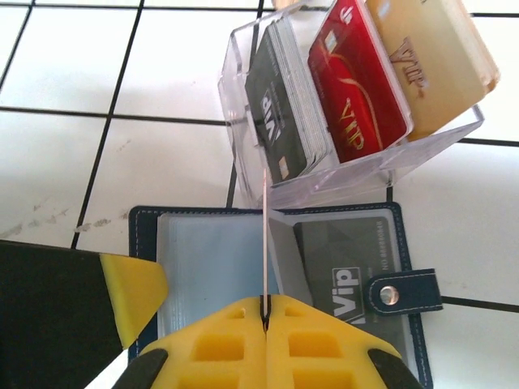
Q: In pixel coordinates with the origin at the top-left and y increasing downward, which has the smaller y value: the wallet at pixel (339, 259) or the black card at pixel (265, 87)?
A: the black card
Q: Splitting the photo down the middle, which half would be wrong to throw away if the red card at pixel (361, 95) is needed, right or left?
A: right
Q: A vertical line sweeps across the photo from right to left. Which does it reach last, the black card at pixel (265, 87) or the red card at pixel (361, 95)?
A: the black card
